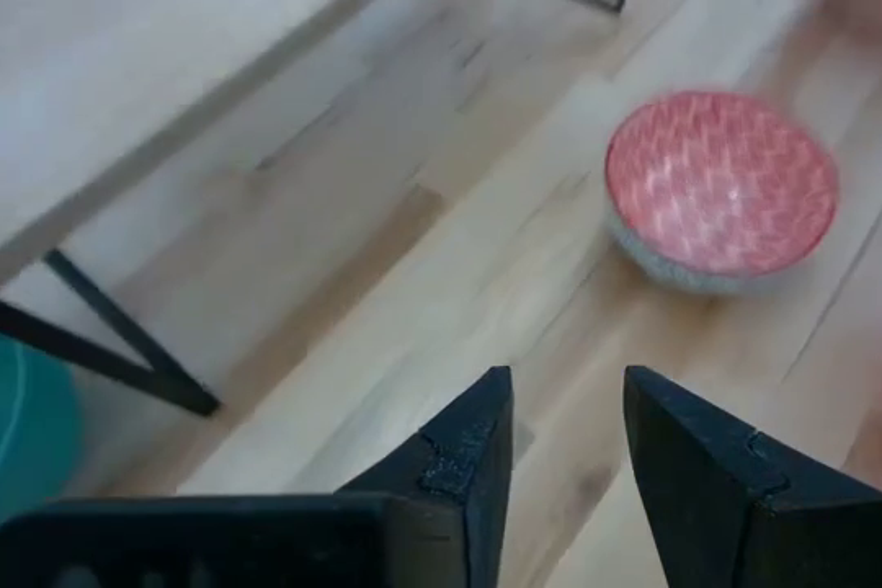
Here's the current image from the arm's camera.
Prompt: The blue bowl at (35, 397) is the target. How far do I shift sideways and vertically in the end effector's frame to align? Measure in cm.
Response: left by 23.2 cm, down by 6.8 cm

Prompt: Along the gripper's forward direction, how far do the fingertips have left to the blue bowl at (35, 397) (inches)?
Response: around 4.4 in

